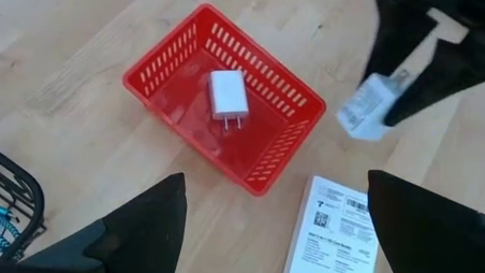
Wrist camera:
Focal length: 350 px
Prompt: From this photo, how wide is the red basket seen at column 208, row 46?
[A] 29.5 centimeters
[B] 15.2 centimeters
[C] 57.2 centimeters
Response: B

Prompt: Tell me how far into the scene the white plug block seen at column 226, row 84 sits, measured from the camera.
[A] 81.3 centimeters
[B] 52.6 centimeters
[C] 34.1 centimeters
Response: C

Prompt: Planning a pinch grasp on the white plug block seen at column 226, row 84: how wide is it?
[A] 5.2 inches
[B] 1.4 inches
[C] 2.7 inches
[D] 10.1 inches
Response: B

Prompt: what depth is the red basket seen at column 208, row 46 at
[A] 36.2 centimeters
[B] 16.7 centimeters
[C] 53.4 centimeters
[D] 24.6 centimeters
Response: A

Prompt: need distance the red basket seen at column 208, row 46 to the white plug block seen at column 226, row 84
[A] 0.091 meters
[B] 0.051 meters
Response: B

